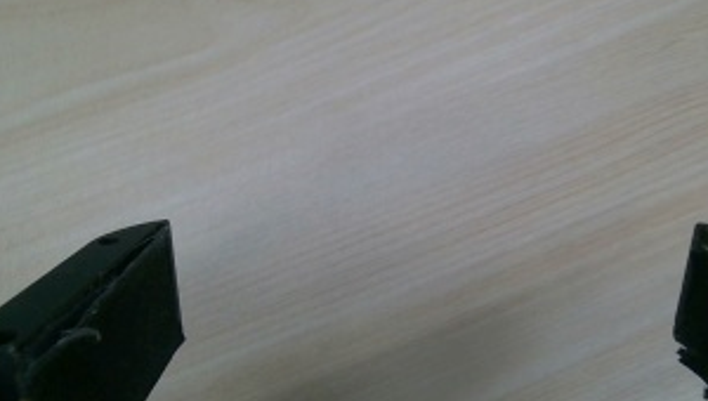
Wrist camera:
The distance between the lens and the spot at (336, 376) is thirteen centimetres.
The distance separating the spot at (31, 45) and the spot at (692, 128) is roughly twenty-one centimetres.
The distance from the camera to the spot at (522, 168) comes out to fifteen centimetres.
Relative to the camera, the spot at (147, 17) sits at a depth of seventeen centimetres.
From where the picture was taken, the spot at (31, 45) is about sixteen centimetres away.
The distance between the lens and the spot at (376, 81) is sixteen centimetres.
